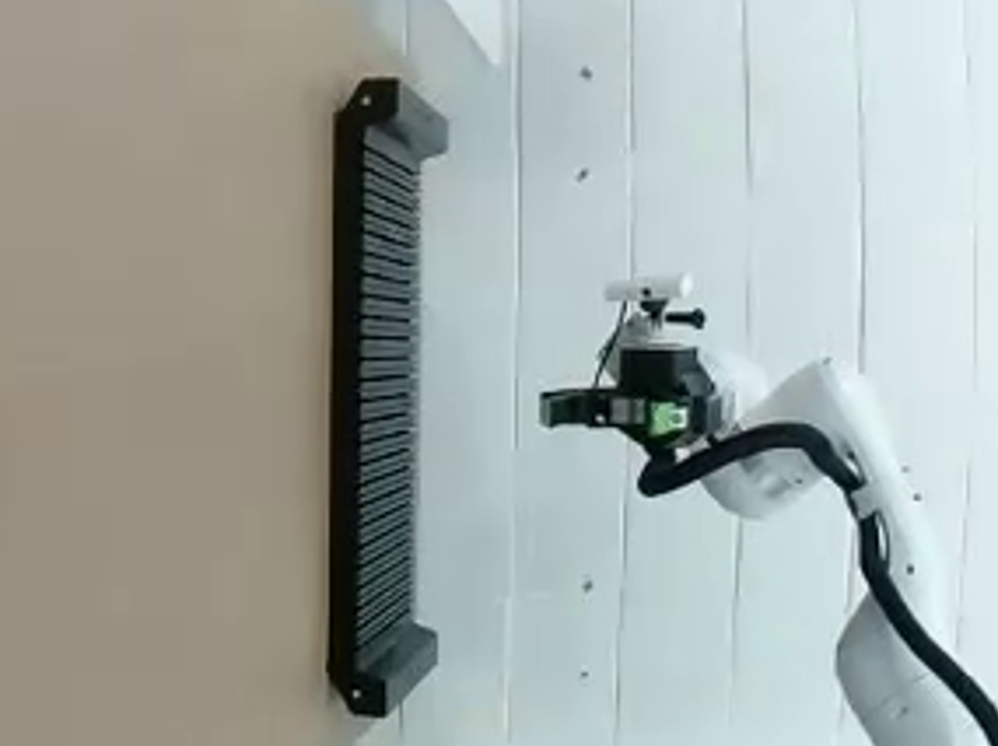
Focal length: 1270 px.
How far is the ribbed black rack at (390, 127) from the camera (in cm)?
96.2
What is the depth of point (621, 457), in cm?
208.5
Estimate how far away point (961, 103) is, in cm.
186.4
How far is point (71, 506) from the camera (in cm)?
56.0
